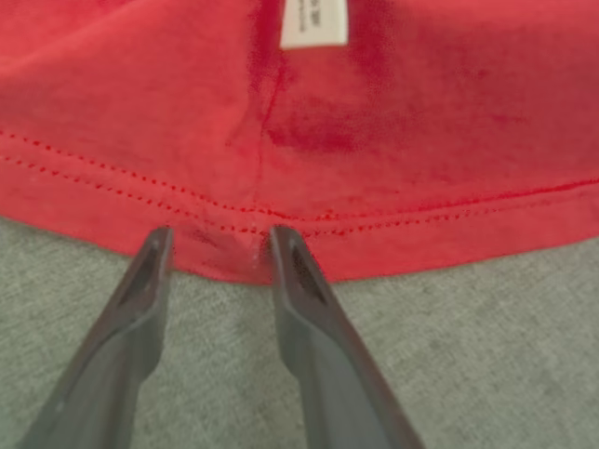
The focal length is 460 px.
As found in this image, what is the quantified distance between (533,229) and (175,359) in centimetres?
9.8

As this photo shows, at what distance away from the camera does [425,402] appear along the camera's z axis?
112mm

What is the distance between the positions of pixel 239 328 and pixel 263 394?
0.015 m

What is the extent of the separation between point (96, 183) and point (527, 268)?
113 mm

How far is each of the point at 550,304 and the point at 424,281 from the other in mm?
33

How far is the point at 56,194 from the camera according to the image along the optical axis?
0.321ft

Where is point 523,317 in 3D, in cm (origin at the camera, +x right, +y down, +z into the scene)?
(5.5, 2.3, 12.7)

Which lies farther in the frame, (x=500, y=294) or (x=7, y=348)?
(x=500, y=294)

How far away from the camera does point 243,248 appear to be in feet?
0.355

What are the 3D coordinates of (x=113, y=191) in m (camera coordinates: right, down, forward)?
(-0.043, -0.008, 0.100)

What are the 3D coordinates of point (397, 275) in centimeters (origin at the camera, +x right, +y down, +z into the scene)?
(2.5, 1.3, 12.5)

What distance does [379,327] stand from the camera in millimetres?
116

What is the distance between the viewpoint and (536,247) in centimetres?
13.2

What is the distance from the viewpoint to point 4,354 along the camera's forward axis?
3.49 inches

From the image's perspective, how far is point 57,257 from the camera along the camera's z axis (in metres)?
0.101

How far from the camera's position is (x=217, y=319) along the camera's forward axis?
0.348 feet

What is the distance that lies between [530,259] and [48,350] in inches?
4.83

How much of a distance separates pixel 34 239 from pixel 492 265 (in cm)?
11.7

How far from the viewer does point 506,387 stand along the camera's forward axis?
0.393 feet
